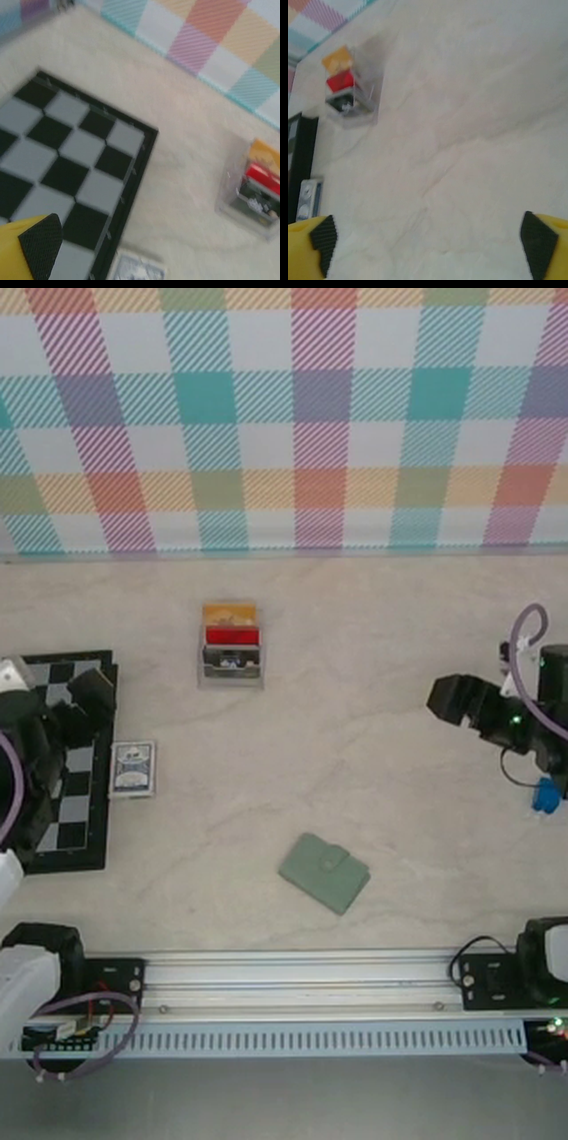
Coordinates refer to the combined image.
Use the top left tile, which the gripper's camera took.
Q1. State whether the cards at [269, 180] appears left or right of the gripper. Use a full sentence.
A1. To center on the cards at [269, 180], the arm must translate right.

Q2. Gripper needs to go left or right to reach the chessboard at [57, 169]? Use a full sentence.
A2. From the hand's current position, the chessboard at [57, 169] is to the left.

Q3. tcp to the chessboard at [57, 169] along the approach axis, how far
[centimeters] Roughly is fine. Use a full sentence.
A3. Along the gripper's pointing direction, the chessboard at [57, 169] lies ahead of the fingertips by 14 cm.

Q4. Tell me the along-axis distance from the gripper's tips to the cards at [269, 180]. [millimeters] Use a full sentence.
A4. Looking down the gripper's axis, the fingertips are behind the cards at [269, 180] by 233 mm.

